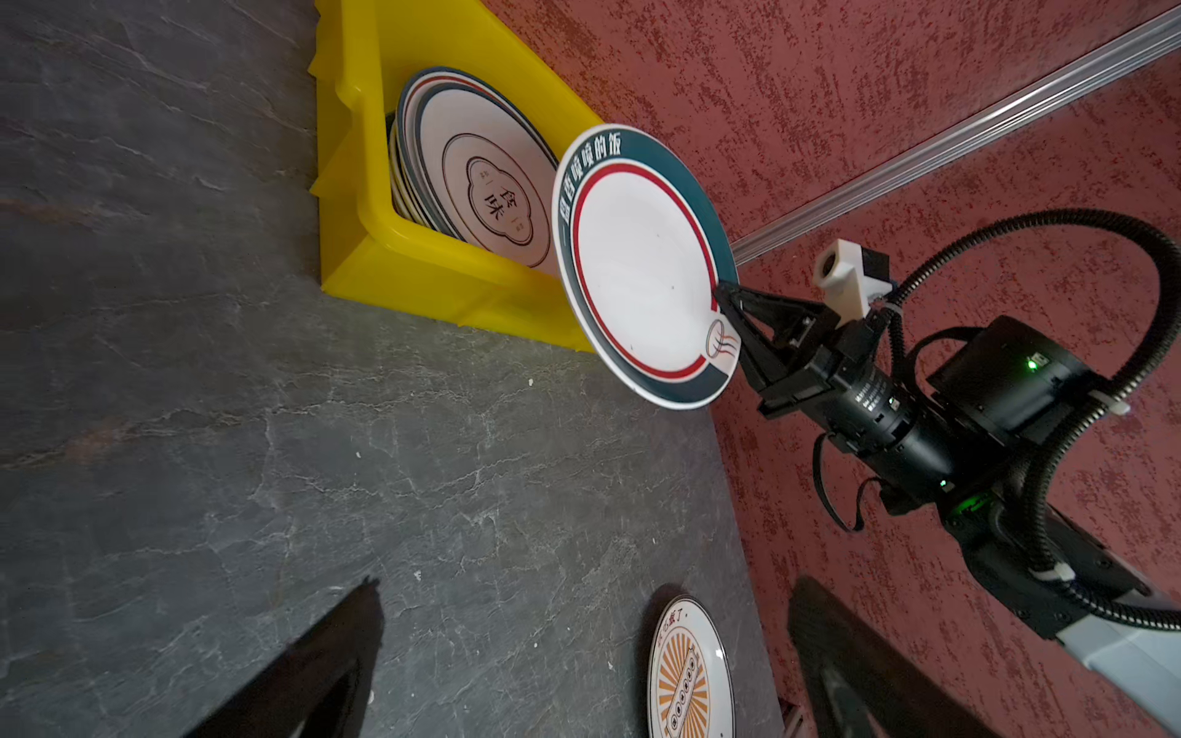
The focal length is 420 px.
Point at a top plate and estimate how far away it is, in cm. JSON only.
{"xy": [646, 257], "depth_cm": 29.8}
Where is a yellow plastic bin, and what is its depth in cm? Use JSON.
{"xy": [391, 252], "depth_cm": 22.8}
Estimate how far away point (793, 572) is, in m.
0.69
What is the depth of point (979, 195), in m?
0.62
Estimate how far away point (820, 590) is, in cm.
8.7
